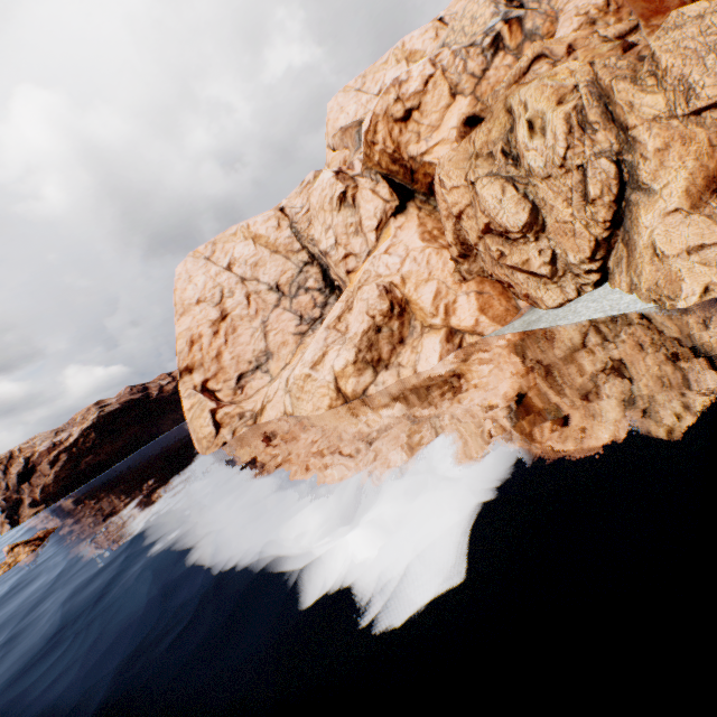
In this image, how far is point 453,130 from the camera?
118 ft

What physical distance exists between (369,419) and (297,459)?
614 centimetres

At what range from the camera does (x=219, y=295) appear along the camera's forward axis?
58156mm

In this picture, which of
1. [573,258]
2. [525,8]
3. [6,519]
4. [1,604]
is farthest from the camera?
[6,519]

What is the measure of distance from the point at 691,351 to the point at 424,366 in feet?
57.9

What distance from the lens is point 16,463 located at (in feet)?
262

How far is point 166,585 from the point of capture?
1983cm

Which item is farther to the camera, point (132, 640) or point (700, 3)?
point (700, 3)

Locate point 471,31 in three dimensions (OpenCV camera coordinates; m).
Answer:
(11.78, -34.16, 37.50)

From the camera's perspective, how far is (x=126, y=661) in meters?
15.6

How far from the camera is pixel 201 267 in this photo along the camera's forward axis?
60.0 m

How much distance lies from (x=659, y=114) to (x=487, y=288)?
50.2 feet

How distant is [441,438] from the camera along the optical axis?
1856 cm

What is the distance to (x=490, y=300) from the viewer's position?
31.3m

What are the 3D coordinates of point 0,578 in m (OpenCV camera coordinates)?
(-42.28, 26.00, 42.34)

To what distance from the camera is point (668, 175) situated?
18797 millimetres

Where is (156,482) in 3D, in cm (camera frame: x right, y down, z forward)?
(-2570, 1573, 4556)

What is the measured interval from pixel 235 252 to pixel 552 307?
50.3m

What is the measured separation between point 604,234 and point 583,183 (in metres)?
3.37

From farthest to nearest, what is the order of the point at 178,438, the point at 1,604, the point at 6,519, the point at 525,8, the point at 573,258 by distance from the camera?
the point at 6,519 > the point at 178,438 > the point at 525,8 > the point at 1,604 > the point at 573,258

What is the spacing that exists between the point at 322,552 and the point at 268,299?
47.1 m

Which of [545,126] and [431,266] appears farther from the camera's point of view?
[431,266]

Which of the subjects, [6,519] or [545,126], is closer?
[545,126]
